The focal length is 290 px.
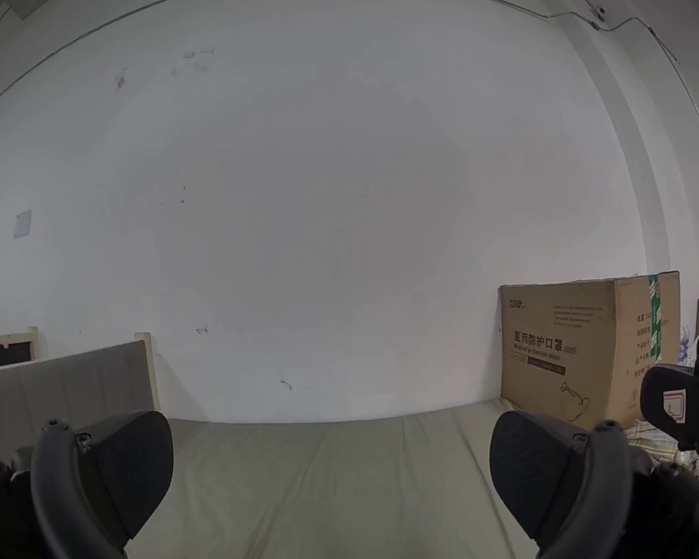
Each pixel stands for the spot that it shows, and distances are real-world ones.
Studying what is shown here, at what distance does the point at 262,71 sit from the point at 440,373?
160.4cm

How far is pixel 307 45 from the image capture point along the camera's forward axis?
1126mm

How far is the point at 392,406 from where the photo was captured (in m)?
1.06

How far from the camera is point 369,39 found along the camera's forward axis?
3.756ft

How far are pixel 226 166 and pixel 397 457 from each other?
1256mm

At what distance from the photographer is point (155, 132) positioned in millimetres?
1049

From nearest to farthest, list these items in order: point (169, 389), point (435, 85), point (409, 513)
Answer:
point (409, 513) < point (169, 389) < point (435, 85)

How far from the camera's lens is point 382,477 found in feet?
2.12

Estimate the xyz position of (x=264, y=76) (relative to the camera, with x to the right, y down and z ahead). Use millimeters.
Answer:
(-396, -977, 1104)

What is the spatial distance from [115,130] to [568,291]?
2121 mm

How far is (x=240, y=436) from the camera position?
88.4cm

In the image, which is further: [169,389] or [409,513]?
[169,389]

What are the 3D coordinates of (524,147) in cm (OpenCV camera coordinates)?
(88.3, -65.1, 116.3)

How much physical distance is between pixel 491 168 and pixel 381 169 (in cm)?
52.2

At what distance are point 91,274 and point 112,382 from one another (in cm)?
63.1

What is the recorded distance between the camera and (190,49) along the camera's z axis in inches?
42.79

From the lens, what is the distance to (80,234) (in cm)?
98.5

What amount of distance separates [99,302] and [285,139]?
3.727ft

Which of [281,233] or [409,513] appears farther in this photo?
[281,233]

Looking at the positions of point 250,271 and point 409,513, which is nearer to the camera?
point 409,513

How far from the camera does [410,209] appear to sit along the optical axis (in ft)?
3.65

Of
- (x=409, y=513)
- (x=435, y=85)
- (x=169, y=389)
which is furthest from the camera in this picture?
(x=435, y=85)

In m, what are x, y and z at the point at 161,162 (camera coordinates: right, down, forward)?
(-0.855, -0.538, 1.046)
